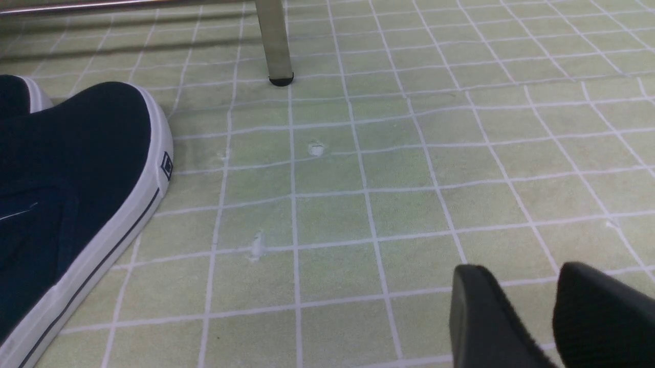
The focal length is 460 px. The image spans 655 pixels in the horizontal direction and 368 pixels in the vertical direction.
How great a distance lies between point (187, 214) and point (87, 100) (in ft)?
0.440

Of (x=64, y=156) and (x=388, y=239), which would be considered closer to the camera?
(x=388, y=239)

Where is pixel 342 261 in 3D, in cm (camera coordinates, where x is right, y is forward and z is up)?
(0.3, 27.8, -4.2)

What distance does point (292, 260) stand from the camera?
282 millimetres

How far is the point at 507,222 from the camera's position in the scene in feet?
0.956

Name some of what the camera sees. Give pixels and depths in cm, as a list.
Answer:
- navy slip-ons [77, 179]: 30.7 cm

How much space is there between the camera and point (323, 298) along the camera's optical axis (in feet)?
0.854

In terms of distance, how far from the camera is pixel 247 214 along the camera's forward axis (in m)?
0.314

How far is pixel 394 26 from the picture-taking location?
20.04 inches

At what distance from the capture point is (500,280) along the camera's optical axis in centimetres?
26.1

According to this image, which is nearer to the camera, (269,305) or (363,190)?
(269,305)

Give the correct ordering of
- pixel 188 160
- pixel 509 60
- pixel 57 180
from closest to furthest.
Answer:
pixel 57 180
pixel 188 160
pixel 509 60

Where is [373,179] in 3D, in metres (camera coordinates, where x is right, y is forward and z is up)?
(0.026, 0.330, 0.009)

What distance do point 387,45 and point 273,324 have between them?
0.331 m

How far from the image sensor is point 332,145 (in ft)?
1.185

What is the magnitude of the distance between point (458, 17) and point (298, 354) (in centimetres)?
42.1

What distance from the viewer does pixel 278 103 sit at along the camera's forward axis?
0.413 metres

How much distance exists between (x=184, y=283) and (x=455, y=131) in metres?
0.227
